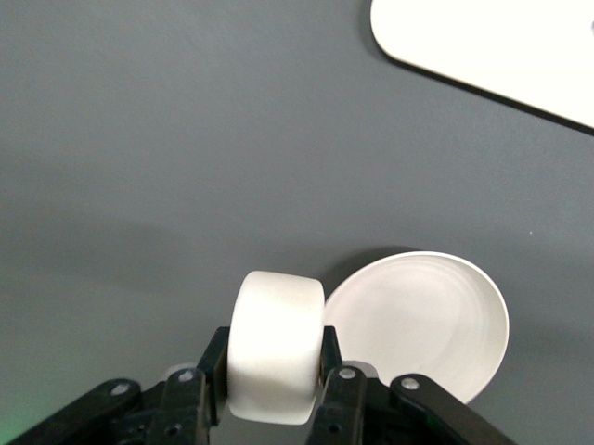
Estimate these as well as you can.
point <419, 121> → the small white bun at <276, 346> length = 27 centimeters
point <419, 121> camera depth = 33 centimeters
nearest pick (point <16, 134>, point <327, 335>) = Point <327, 335>
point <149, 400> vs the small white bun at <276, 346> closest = Point <149, 400>
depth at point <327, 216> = 35 centimeters
